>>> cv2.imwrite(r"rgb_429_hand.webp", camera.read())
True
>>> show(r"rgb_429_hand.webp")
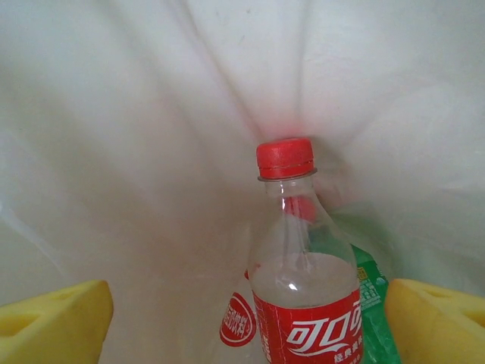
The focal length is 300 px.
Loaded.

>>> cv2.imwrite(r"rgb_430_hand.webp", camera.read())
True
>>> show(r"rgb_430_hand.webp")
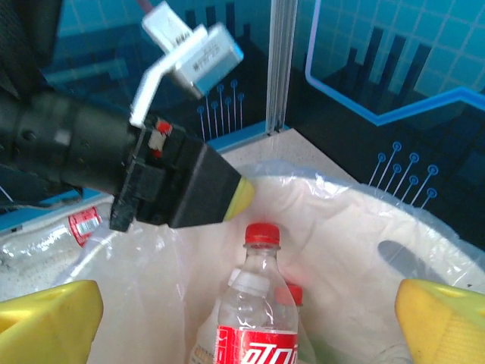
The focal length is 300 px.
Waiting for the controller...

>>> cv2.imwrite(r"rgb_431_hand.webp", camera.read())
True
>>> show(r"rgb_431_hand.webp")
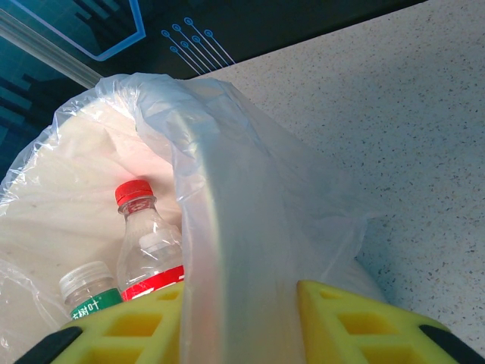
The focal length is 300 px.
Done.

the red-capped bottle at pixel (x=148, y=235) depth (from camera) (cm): 23
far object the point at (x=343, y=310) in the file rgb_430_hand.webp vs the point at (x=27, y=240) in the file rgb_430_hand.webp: point at (x=27, y=240) in the file rgb_430_hand.webp
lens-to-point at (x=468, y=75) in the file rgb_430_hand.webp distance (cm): 40
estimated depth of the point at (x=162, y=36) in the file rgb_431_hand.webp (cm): 62
